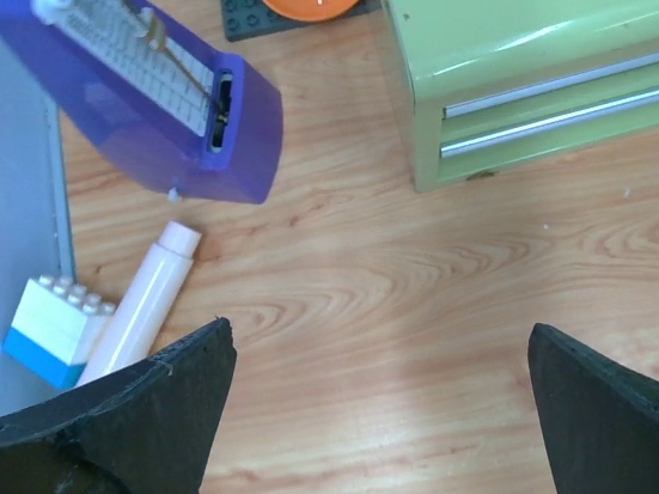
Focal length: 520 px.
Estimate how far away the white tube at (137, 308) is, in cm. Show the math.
Physical size ≈ 3.2 cm
Edges: (122, 300), (163, 323)
Size in pixels = √((163 - 122)² + (323 - 300)²) = 47 px
Depth = focal length × physical size / size in pixels = 520 × 3.2 / 47 = 35.4 cm
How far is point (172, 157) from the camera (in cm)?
32.5
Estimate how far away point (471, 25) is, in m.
0.204
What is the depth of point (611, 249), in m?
0.373
